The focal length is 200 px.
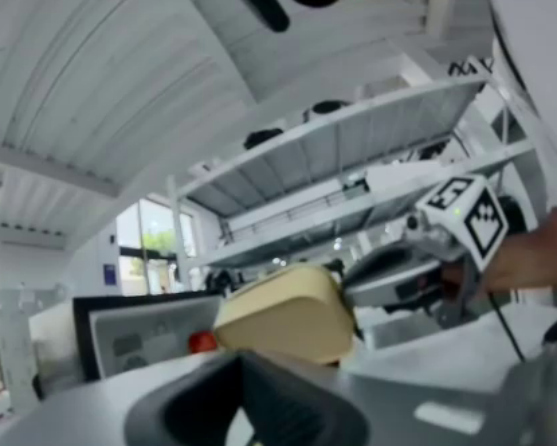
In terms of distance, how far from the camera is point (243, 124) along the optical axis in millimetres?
1803

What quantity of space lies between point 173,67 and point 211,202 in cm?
113.6

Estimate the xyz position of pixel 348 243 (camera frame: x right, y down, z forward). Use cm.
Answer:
(218.0, 61.5, 631.6)

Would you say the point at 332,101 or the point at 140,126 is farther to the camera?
the point at 140,126

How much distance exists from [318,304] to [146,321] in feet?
1.619

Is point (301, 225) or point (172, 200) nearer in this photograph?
point (301, 225)

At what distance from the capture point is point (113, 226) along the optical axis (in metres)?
3.635

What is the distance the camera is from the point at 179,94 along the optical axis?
1.491 metres

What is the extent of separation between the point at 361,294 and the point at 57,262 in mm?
4279

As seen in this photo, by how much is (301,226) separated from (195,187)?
0.619 meters

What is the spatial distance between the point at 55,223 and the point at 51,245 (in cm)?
48.2

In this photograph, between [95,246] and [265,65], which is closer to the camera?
[265,65]

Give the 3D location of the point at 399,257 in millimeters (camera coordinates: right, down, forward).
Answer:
(143, 37, 228)

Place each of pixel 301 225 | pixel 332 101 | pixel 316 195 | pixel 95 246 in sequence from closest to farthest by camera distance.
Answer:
pixel 301 225
pixel 332 101
pixel 95 246
pixel 316 195

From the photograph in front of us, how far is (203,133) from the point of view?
1810mm

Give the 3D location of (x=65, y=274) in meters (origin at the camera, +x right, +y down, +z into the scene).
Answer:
(-3.594, 0.796, 2.205)

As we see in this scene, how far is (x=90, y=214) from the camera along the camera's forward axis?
218.8cm

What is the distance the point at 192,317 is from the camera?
52.7 cm

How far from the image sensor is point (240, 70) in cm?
149.5

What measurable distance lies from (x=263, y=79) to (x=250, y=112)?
321 millimetres

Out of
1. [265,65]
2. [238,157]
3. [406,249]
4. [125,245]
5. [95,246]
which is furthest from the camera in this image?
[125,245]

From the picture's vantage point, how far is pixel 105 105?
121.2 centimetres

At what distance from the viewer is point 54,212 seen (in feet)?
6.124
